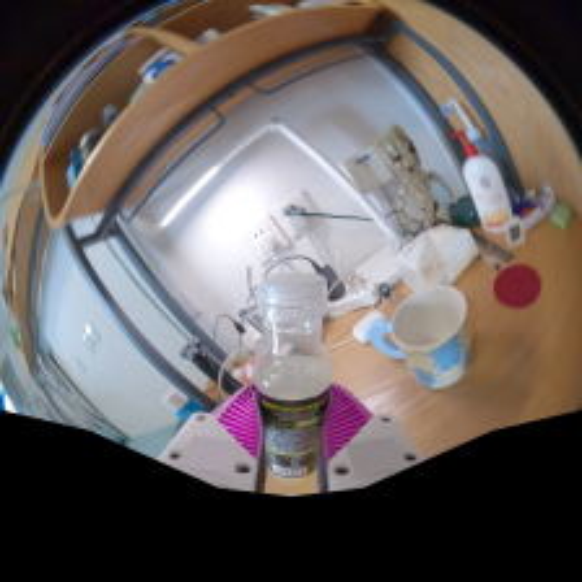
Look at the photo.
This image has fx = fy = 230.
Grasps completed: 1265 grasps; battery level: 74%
Q: From where this photo was taken, how far away is the power outlet seen at 274,248? [centimetres]
A: 69.3 centimetres
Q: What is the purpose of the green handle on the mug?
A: The mug's handle is blue, not green.
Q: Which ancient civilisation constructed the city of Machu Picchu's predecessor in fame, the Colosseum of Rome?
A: The Colosseum was constructed by the ancient Romans.
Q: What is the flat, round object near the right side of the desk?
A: A dark red disc, resembling a coaster.
Q: Let me know the depth of the point at 365,183. [centimetres]
A: 60.5 centimetres
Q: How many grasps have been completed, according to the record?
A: 1265 grasps
Q: Tell me how far into the scene the point at 232,164 sits, measured from the camera. [centimetres]
A: 59.4 centimetres
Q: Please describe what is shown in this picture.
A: A gripper with magenta ribbed fingers holds a clear labelled bottle above a wooden desk, on which there are a mug, a white pump bottle, a red disc and various cables.
Q: Who is nearer to the camera, the point at 253,133 or the point at 190,248?
A: the point at 253,133
